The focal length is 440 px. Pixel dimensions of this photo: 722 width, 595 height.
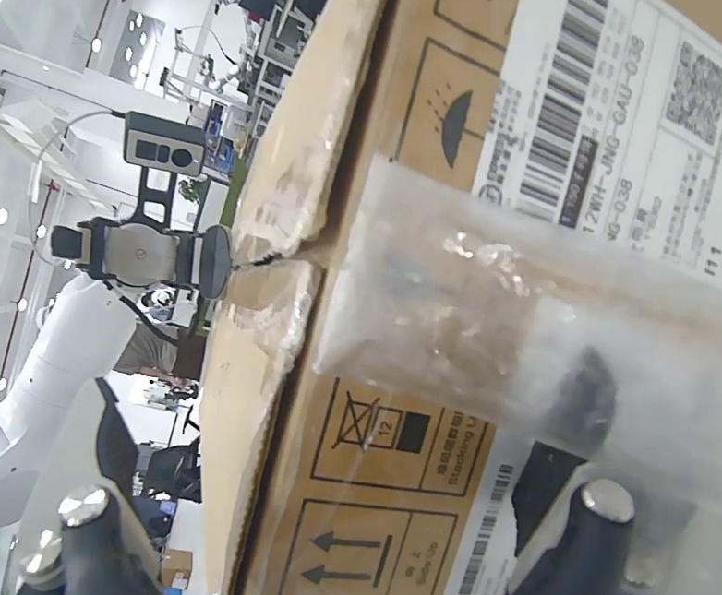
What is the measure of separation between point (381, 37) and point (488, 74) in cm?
2.7

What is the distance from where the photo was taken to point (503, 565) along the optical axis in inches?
4.78

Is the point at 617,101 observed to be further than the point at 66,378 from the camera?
No

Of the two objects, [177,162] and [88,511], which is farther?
[177,162]

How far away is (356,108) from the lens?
11.0 centimetres

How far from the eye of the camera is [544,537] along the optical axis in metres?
0.071

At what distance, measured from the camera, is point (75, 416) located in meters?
0.096

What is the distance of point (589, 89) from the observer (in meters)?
0.121

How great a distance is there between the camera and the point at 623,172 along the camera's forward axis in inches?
4.95

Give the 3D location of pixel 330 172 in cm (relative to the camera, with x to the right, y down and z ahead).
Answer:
(-0.8, -2.9, 10.7)

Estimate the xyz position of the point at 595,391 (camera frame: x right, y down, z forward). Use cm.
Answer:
(5.2, 2.1, 9.6)

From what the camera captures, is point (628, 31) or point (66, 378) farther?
point (66, 378)

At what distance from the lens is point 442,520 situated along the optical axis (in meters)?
0.114

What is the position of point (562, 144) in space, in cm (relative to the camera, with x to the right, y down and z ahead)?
(5.2, -4.0, 11.9)

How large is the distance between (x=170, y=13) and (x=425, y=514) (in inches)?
291.32

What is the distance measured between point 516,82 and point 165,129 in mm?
336

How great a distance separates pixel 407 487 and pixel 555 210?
3.26 inches

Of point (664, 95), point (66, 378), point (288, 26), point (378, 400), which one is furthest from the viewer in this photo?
point (288, 26)

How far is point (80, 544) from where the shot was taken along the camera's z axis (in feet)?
0.216

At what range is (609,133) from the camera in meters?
0.123

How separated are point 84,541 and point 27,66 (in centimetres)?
637.0

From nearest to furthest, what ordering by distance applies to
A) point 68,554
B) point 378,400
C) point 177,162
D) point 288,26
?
1. point 68,554
2. point 378,400
3. point 177,162
4. point 288,26

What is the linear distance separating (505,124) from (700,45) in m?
0.073
